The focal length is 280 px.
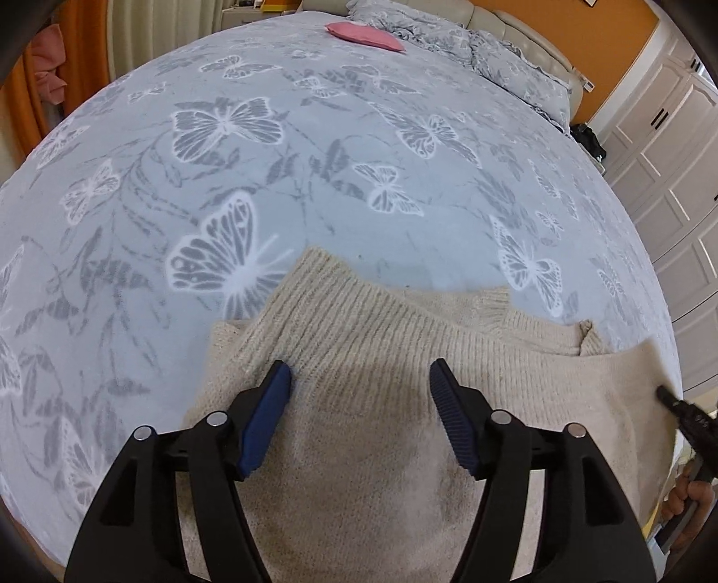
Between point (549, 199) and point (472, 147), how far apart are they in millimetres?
160

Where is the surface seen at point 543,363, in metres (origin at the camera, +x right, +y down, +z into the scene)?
(0.144, 0.056, 0.175)

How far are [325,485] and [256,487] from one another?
1.25 inches

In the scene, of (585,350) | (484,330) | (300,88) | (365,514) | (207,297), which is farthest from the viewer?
(300,88)

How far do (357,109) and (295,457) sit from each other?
350 millimetres

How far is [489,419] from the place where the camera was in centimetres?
7.0

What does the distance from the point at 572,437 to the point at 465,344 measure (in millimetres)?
103

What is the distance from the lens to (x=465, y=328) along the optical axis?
0.538ft

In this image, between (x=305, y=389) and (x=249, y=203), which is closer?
(x=305, y=389)

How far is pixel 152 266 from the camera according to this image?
133mm

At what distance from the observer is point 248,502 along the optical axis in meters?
0.090

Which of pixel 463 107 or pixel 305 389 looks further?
pixel 463 107

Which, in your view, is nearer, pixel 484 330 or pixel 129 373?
pixel 129 373

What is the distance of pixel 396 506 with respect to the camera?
10.5 cm

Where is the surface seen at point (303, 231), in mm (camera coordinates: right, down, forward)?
(-36, -40, 176)

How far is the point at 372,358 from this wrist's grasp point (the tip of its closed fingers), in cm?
0.9

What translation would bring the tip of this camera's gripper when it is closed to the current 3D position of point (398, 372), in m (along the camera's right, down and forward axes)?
(0.021, 0.006, 0.005)

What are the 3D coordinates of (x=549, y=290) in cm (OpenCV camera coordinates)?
(19.7, -0.2, 23.4)

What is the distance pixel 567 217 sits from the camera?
0.352 m

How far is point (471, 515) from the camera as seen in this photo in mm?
108

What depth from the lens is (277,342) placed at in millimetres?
119

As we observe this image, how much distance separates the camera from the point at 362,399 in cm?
12.5

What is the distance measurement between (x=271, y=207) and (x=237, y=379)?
120 millimetres

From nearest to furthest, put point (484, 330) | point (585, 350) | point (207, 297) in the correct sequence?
point (207, 297)
point (484, 330)
point (585, 350)

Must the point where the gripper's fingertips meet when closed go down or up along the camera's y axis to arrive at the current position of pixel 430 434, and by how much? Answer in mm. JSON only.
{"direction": "down", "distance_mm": 39}

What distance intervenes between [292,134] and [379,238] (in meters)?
0.138

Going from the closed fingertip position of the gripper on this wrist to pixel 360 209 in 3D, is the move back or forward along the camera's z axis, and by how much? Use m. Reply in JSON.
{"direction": "forward", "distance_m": 0.070}
